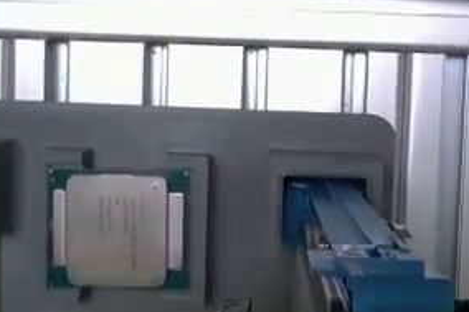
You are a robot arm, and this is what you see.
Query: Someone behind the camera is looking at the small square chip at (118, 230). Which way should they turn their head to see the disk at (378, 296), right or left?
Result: right
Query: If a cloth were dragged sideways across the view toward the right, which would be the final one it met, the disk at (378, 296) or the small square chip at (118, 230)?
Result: the disk
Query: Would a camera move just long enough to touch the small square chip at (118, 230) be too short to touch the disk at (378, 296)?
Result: no
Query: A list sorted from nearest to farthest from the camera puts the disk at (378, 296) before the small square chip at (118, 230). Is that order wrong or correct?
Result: correct
